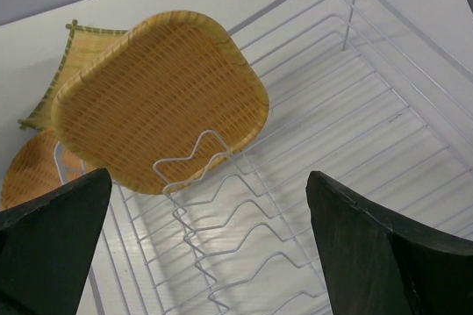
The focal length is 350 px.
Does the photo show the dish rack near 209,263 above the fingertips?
No.
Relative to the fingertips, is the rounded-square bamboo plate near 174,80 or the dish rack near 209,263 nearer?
The rounded-square bamboo plate.
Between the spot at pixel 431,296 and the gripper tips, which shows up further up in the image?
The gripper tips.
